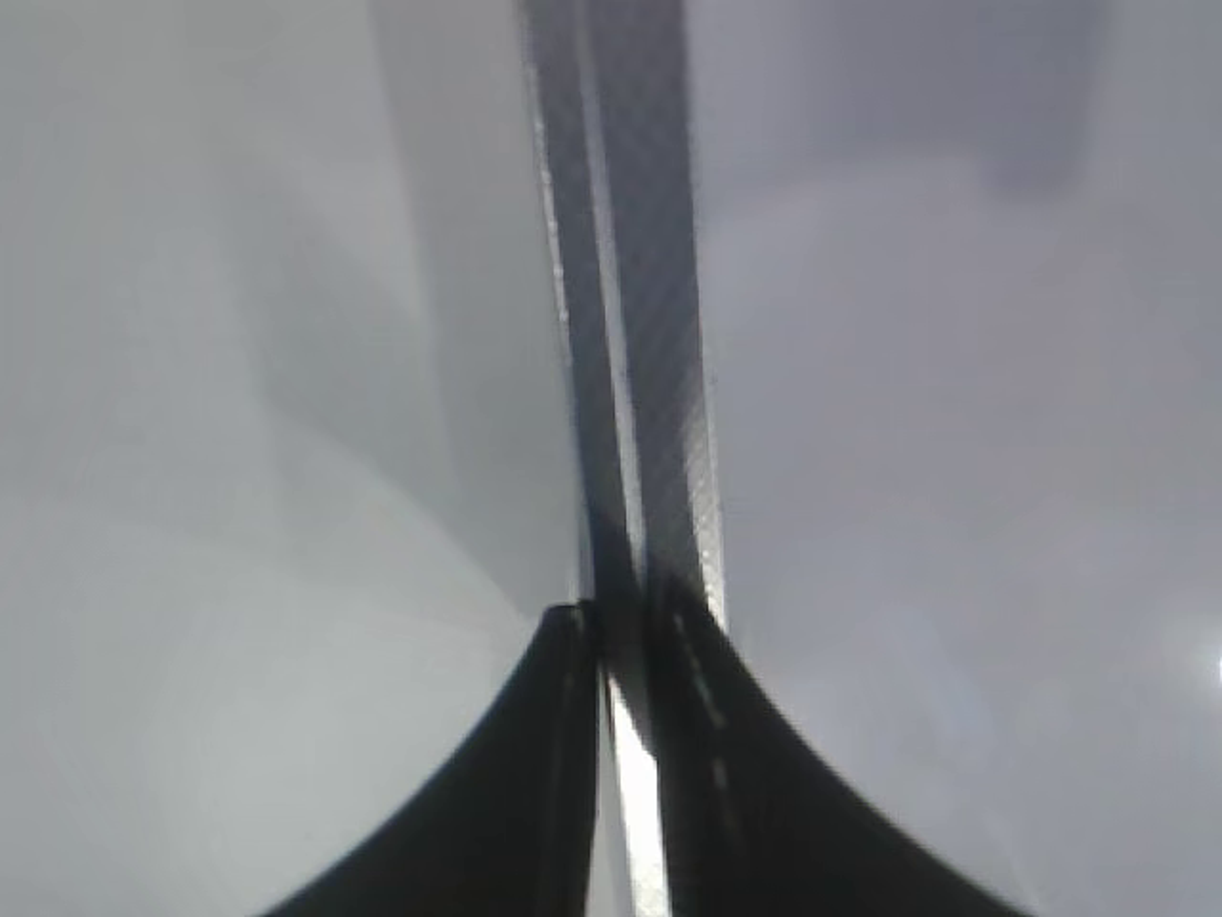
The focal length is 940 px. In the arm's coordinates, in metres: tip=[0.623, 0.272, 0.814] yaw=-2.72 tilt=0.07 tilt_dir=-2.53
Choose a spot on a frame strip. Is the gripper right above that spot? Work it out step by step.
Frame strip: at (642, 383)
Where the gripper would land: (627, 669)
Error right in the picture: about 0.001 m
Error up in the picture: about 0.040 m
Picture right, in the arm's axes = (cos(yaw), sin(yaw)) = (cos(-2.72), sin(-2.72)) = (-0.912, -0.409)
Picture up, in the arm's axes = (-sin(yaw), cos(yaw)) = (0.409, -0.912)
Move = error right * picture right + error up * picture up = 0.001 * (-0.912, -0.409) + 0.040 * (0.409, -0.912) = (0.015, -0.037) m
Target = tip + move = (0.623, 0.272) + (0.015, -0.037) = (0.638, 0.235) m
Distance to move = sqrt(0.015^2 + (-0.037)^2) = 0.040 m
Lined up (within 0.02 m)? 0.040 >= 0.02, so no
